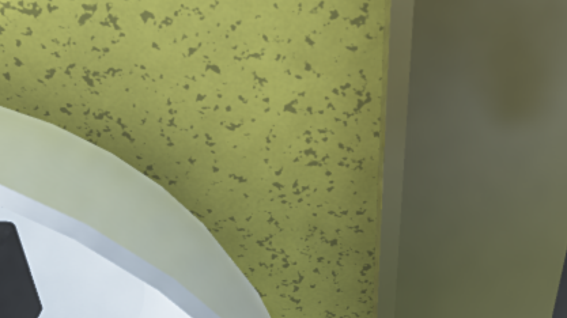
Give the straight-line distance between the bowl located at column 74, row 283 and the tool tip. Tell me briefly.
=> 6.6 cm.
